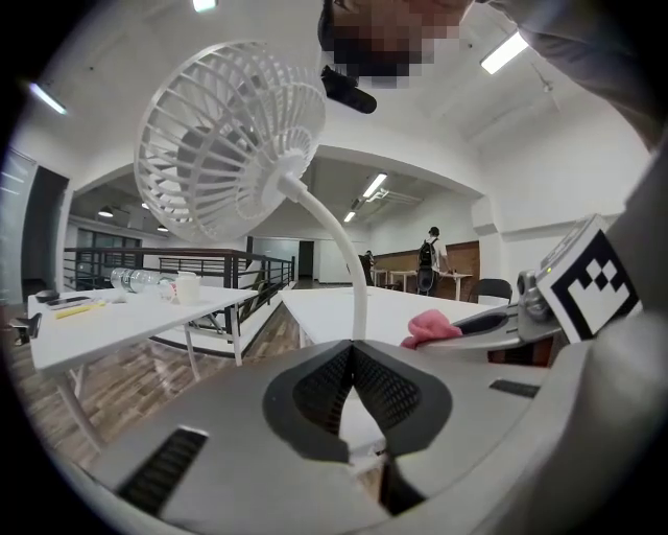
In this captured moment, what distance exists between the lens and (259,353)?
1.242 m

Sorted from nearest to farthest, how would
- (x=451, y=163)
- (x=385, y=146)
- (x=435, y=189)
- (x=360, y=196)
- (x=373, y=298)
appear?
(x=373, y=298) → (x=385, y=146) → (x=451, y=163) → (x=435, y=189) → (x=360, y=196)

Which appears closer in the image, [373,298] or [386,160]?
[373,298]

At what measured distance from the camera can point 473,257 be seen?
2495 mm

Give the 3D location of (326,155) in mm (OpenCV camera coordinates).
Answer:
(-240, -1170, 1546)

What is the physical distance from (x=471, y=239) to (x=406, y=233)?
2182 mm

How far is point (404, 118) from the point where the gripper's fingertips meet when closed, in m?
2.670

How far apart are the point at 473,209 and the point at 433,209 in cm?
135.4

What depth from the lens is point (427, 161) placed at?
169.4cm

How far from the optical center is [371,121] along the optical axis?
5.072ft

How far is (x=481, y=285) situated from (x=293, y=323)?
2.413m

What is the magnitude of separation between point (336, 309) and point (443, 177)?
2.223 metres

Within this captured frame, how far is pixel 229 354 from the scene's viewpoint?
1055 mm

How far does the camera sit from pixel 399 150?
1602 mm

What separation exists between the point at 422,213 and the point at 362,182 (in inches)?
75.49

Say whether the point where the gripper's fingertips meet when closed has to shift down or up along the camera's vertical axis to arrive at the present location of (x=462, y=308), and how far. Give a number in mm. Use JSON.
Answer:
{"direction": "down", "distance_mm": 112}

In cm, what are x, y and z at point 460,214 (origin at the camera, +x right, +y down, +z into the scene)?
(232.0, -93.6, 275.2)

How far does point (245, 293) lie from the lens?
625 millimetres

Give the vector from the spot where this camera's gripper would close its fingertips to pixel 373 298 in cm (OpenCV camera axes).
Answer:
(10.0, 10.7, 53.5)

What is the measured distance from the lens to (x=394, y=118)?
5.333ft

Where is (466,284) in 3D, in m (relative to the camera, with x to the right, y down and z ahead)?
(2.302, 0.479, 2.618)

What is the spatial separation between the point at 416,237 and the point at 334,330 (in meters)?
4.360

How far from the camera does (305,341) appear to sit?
0.754 meters

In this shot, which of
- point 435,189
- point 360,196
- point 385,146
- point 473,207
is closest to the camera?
point 385,146

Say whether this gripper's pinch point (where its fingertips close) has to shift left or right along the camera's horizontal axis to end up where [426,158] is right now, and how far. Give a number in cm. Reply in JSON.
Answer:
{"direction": "right", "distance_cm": 100.7}

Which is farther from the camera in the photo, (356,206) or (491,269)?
(356,206)
